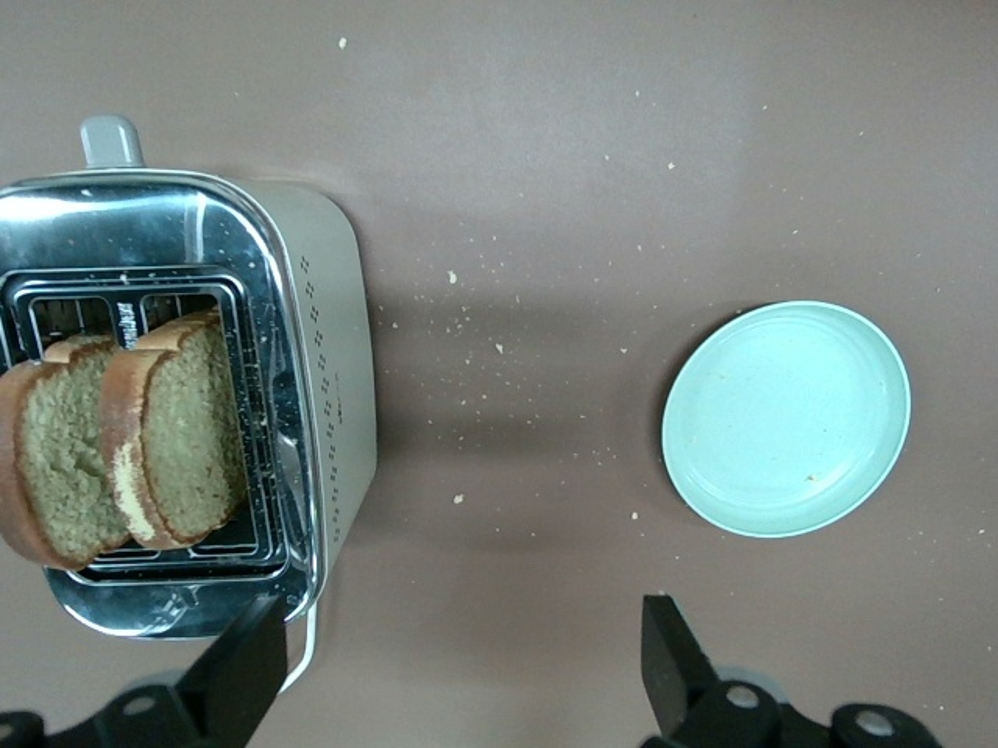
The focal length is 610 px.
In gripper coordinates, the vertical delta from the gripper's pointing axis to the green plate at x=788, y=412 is 0.7 centimetres up.
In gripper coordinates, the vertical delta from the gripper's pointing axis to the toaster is 11.2 centimetres up.
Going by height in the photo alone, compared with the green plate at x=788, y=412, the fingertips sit lower.
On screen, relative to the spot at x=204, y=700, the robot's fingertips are higher.
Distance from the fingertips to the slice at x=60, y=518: 22.0 centimetres.
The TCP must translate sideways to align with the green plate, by 24.3 centimetres to the right.
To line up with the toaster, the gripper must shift left.
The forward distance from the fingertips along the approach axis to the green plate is 33.2 centimetres.
